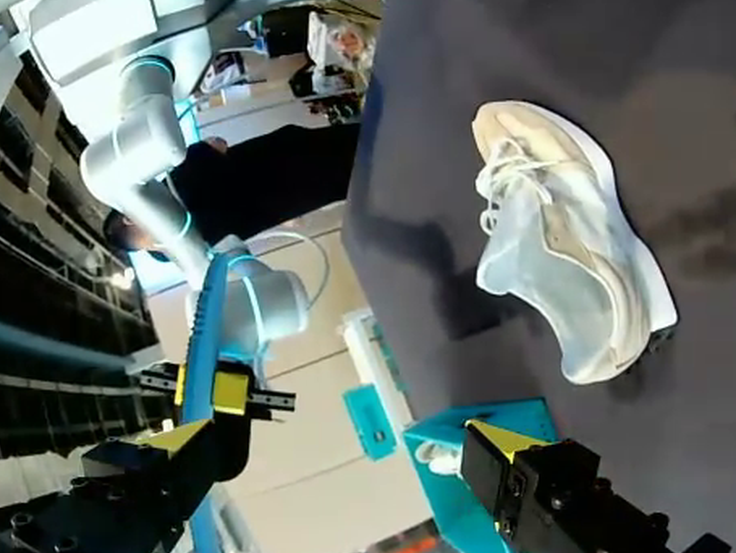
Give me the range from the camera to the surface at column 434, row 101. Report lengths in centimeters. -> 45.4
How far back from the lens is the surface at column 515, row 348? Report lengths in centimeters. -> 47.5
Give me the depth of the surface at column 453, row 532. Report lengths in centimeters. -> 60.7
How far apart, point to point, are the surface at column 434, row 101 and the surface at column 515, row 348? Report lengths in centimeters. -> 38.5
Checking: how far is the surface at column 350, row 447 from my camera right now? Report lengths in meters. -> 2.223
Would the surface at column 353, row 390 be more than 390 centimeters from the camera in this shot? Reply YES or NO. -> NO
